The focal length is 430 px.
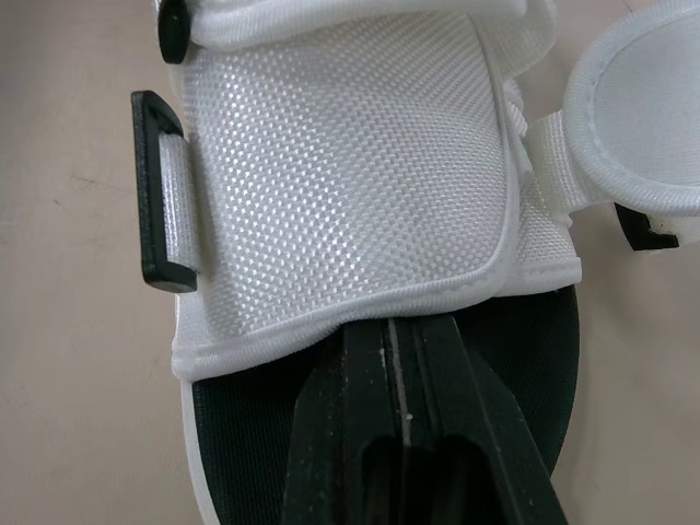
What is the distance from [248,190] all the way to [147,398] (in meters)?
0.06

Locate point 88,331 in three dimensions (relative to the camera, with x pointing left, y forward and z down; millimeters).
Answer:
(68, 111, 18)

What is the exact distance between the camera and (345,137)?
3.20 inches

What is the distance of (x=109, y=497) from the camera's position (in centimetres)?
9.5

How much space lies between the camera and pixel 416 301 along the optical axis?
0.239 ft

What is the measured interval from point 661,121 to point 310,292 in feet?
0.26

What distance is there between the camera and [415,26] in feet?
0.28

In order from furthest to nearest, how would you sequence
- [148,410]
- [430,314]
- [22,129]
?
1. [22,129]
2. [148,410]
3. [430,314]

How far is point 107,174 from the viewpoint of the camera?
0.438 feet

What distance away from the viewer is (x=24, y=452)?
9.6cm

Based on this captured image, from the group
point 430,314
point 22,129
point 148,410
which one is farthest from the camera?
point 22,129

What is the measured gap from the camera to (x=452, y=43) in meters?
0.09

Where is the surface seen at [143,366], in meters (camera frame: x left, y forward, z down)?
(0.052, 0.109, 0.027)

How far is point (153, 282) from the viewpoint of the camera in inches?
2.84

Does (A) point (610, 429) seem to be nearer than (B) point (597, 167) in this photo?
No

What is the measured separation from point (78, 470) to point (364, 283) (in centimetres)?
8.1

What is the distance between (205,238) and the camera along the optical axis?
86mm

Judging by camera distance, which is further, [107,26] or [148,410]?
[107,26]

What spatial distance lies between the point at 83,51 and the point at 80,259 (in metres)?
0.09

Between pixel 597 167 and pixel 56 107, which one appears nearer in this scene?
pixel 597 167

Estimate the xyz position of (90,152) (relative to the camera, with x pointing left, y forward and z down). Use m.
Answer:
(0.083, 0.136, -0.035)

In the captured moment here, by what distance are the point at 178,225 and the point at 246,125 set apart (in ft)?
0.08
